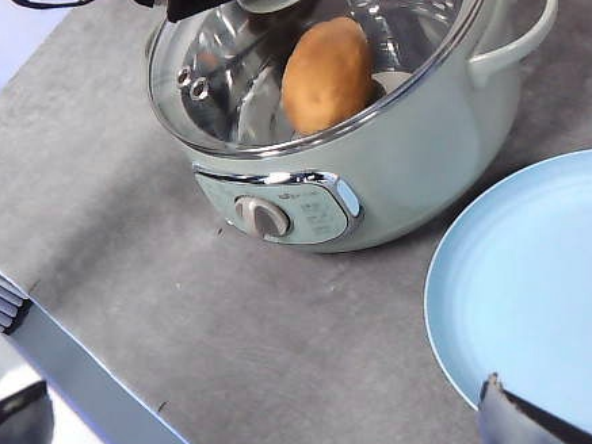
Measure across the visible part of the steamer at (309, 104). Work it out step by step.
True size ≈ 24.8 cm
Edges: (151, 104), (516, 104)
Apparent size = 516 - 151 = 365 px
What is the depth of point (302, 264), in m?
0.48
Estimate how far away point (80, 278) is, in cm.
58.2
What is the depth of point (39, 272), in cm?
61.2
